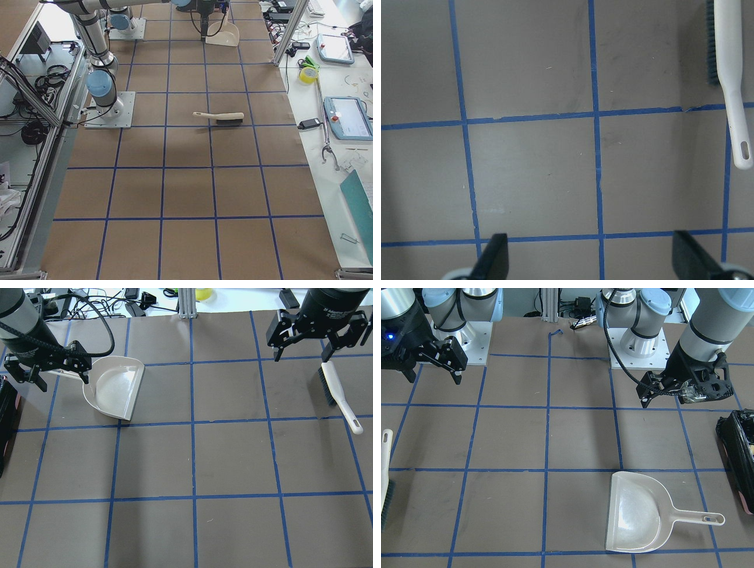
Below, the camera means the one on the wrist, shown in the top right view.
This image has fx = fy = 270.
Q: how far are the fingertips from the white-handled brush at pixel x=728, y=70?

~0.394 meters

